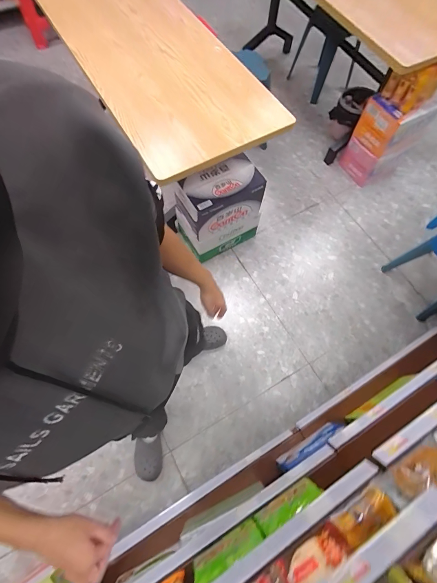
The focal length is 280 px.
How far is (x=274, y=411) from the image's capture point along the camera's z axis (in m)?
1.386

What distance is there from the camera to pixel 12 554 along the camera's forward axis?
1186 millimetres

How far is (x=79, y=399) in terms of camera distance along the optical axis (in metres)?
0.254

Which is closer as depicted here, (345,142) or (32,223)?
(32,223)

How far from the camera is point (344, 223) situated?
1879mm

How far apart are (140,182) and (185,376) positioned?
1.337m

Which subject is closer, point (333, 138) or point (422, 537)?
point (422, 537)

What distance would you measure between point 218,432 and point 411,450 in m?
0.904

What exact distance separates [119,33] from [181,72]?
0.349 metres

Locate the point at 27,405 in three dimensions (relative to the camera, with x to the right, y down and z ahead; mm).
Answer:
(-145, 86, 215)

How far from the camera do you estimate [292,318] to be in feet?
5.210

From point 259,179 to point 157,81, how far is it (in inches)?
22.57

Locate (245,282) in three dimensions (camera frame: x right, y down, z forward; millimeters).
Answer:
(158, -52, 1679)

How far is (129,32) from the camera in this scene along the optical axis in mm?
1224

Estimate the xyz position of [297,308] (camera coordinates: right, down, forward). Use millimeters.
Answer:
(447, 96, 1609)

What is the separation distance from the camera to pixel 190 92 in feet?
3.718

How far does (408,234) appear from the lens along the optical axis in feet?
6.253

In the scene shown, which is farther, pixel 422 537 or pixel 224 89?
pixel 224 89

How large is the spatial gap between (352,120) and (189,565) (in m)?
2.456

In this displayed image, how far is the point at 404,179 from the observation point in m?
2.144

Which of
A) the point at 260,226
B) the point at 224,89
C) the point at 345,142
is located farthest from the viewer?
the point at 345,142

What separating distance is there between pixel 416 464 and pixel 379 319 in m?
1.113

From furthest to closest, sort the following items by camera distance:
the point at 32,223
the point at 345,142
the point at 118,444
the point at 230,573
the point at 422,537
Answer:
1. the point at 345,142
2. the point at 118,444
3. the point at 230,573
4. the point at 422,537
5. the point at 32,223
